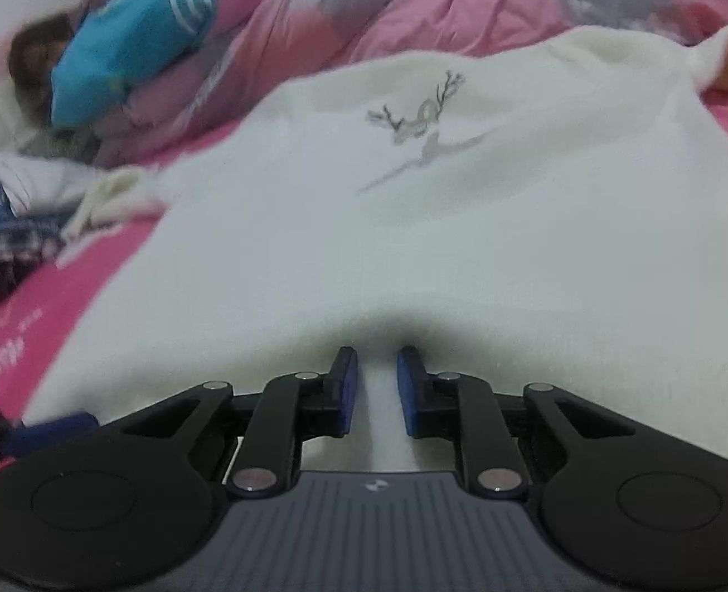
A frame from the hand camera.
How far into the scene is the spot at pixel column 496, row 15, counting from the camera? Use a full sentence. From the viewpoint of this photo, the spot at pixel column 496, row 15 is 39.8 cm away.
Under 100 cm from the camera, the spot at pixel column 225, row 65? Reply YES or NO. YES.
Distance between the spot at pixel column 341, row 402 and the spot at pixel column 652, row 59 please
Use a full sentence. The direct distance between the spot at pixel column 341, row 402 and the spot at pixel column 652, row 59 works out to 36.0 cm.
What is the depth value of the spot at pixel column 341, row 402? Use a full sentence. The spot at pixel column 341, row 402 lies at roughly 9.8 cm from the camera.
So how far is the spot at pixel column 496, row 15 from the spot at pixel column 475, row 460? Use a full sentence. As the crow flies, the spot at pixel column 496, row 15 to the spot at pixel column 475, row 460 is 51.5 cm.
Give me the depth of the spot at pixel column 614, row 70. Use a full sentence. The spot at pixel column 614, row 70 lies at roughly 26.6 cm from the camera.
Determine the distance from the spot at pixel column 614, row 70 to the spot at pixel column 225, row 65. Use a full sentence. Measured in 3D, the distance from the spot at pixel column 614, row 70 to the spot at pixel column 225, row 65 is 49.7 cm.
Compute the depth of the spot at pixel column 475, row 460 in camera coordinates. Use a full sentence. Looking through the camera, the spot at pixel column 475, row 460 is about 6.4 cm away.
